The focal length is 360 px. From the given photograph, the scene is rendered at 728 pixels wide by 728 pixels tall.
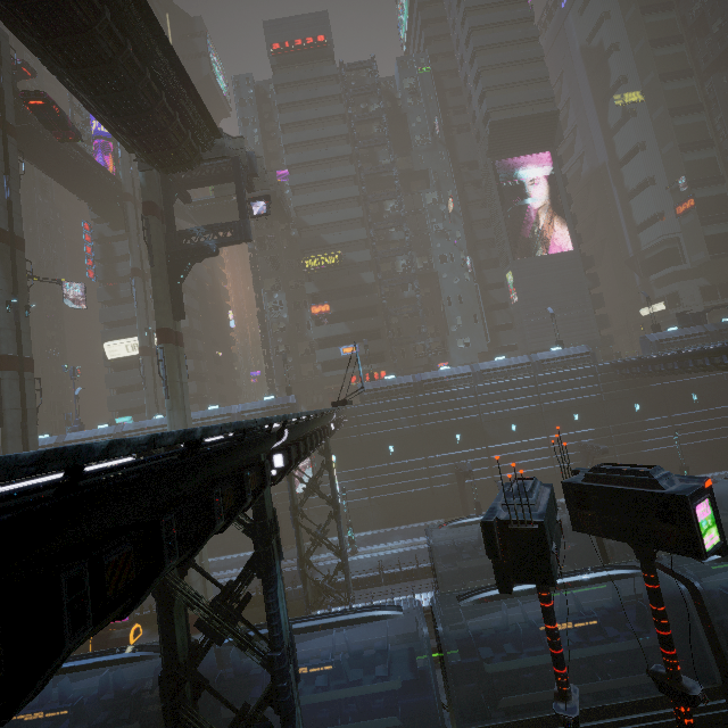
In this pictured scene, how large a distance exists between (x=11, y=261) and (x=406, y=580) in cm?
3514

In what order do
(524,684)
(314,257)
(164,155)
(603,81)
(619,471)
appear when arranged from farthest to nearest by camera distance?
(603,81) → (314,257) → (164,155) → (524,684) → (619,471)

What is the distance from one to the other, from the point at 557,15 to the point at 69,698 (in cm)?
11194

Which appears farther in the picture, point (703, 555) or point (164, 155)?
point (164, 155)

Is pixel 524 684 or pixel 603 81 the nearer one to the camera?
pixel 524 684

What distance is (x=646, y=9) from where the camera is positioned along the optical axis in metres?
58.2

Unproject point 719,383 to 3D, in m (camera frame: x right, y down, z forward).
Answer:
(34.79, 1.95, 35.62)

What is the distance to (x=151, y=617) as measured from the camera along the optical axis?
2420 centimetres

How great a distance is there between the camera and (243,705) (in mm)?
9188

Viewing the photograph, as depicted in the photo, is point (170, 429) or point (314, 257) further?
point (314, 257)

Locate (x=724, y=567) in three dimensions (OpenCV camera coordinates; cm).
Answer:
(1725, 973, 1744)

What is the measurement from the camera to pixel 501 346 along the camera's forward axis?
167ft

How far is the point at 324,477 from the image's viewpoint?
1388 inches

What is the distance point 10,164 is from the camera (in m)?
26.9

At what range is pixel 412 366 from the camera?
1848 inches

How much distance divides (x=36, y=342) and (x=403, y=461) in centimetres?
6146

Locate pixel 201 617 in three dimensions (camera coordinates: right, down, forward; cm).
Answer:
(-384, 600, 863)

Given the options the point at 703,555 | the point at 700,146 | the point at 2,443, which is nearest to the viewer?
the point at 703,555

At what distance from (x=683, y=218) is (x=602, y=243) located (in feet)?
50.3

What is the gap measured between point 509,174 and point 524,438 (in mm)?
53323

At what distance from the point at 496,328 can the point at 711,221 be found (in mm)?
37199

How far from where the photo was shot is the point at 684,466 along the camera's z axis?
1183 inches

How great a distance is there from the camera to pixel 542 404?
117 feet
